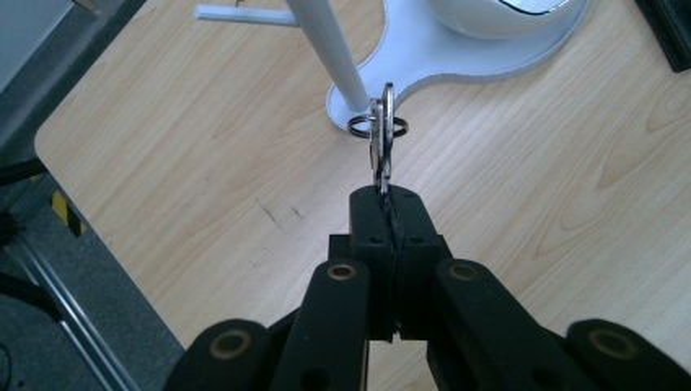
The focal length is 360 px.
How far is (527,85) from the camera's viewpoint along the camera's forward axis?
293 mm

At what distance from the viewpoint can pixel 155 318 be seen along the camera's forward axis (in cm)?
103.8

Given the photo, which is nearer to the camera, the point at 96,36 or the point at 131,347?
the point at 131,347

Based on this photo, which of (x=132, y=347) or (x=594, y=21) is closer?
(x=594, y=21)

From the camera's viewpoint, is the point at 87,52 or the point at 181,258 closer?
the point at 181,258

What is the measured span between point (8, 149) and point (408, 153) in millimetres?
1606

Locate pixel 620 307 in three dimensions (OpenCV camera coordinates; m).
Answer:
(0.202, 0.082, 0.259)

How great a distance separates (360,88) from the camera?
10.76 inches

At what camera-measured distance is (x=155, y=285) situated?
1.138ft

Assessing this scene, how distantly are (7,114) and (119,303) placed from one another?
0.802 meters

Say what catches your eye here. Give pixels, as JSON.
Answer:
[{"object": "key", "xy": [380, 142]}]

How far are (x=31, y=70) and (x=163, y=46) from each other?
1239 millimetres

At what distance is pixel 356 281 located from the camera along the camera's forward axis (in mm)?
71

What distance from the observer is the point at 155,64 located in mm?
380

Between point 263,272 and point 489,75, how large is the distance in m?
0.260

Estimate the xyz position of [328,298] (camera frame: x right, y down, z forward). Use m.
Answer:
(-0.003, 0.019, 0.065)

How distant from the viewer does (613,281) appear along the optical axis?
26.2 cm

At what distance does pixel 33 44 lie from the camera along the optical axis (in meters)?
1.194
